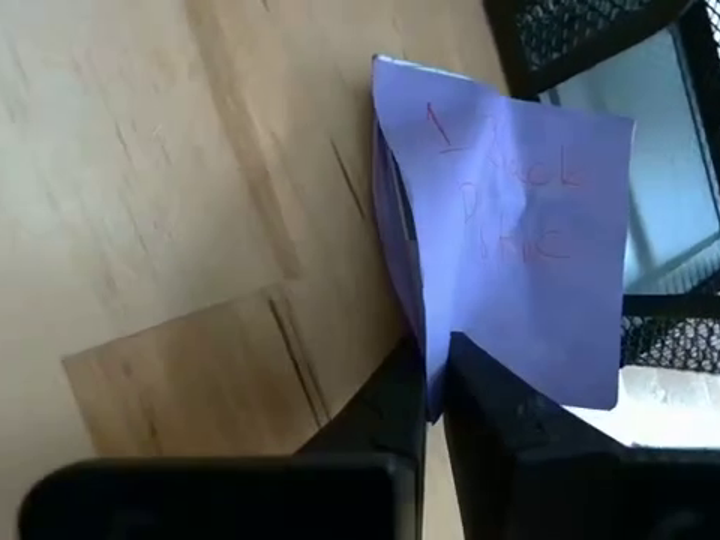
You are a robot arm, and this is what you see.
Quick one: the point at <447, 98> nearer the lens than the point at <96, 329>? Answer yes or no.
no

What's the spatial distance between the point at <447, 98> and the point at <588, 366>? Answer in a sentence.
A straight line from the point at <447, 98> to the point at <588, 366> would be 0.074 m long.

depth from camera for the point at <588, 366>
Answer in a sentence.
Looking through the camera, the point at <588, 366> is about 0.118 m away.

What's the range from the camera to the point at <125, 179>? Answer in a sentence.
The z-distance from the camera to the point at <125, 179> is 0.085 m.

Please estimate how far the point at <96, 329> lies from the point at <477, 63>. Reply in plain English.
Straight-line distance, the point at <96, 329> to the point at <477, 63>: 0.106 m.

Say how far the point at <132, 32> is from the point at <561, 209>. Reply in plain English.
Straight-line distance, the point at <132, 32> to the point at <561, 209>: 0.101 m.

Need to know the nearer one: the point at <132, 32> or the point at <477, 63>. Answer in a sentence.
Checking the point at <132, 32> against the point at <477, 63>, the one with less depth is the point at <132, 32>.

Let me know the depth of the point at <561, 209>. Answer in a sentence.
From the viewpoint of this photo, the point at <561, 209> is 0.121 m away.

